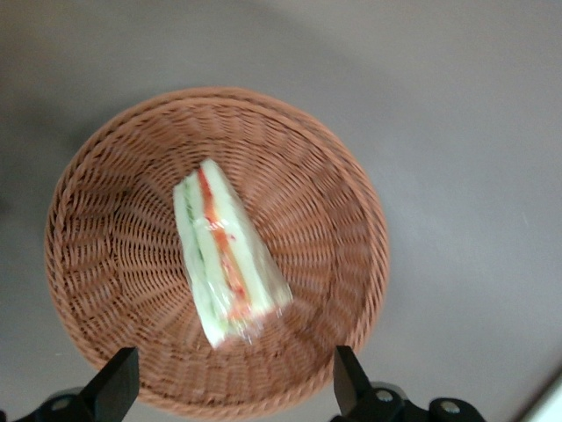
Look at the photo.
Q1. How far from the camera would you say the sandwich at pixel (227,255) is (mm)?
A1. 261mm.

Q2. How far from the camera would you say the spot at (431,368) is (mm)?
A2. 369mm.

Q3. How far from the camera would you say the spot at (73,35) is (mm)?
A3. 313mm.

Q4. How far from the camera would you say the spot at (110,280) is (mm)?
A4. 329mm.

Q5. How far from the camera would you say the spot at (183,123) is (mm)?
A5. 291mm.

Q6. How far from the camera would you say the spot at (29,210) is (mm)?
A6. 333mm.

